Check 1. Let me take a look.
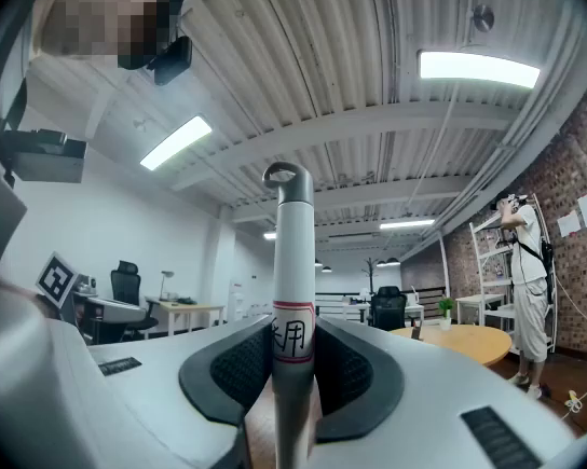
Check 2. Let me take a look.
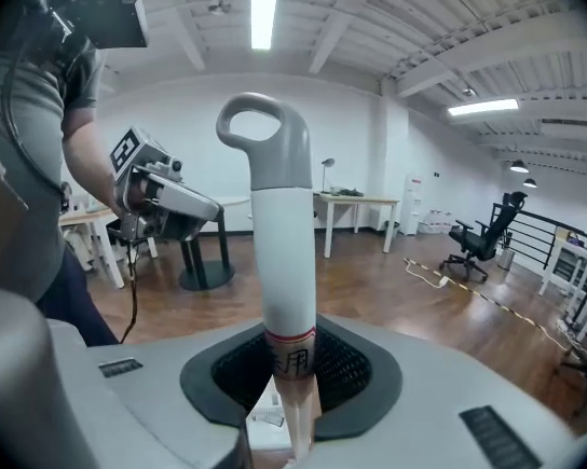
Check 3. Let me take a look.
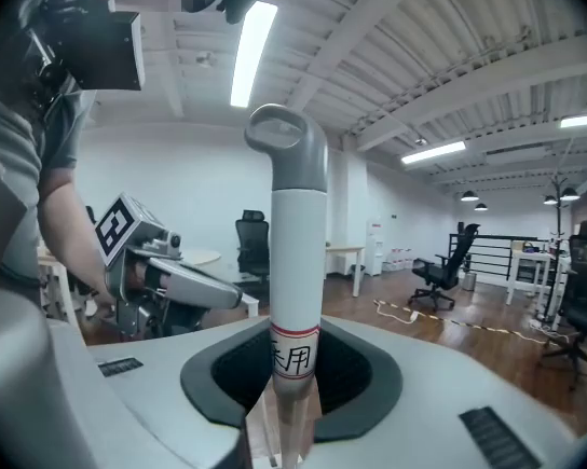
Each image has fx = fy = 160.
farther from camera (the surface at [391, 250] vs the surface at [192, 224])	The surface at [391, 250]
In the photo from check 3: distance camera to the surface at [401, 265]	4.5 metres
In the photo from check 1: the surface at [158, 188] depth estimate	2.8 metres
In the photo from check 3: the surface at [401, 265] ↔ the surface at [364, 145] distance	3.7 metres
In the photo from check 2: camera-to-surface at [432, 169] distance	3.4 metres
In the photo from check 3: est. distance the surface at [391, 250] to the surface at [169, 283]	5.4 metres
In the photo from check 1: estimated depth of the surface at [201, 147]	2.4 metres
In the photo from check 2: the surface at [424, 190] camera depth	3.5 metres
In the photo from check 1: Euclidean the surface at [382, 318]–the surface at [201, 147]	4.3 metres
